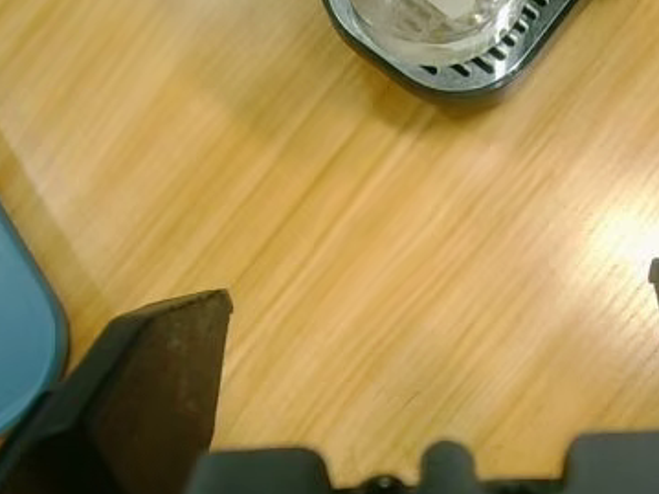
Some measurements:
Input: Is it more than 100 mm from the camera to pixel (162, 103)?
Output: yep
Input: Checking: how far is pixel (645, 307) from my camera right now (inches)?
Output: Its depth is about 7 in.
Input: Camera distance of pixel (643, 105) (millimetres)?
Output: Estimated at 200 mm.
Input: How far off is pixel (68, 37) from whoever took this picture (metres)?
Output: Estimated at 0.26 m.
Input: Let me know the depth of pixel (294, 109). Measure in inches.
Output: 9 in or so.
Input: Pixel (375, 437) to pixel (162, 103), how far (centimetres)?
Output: It's about 16 cm.
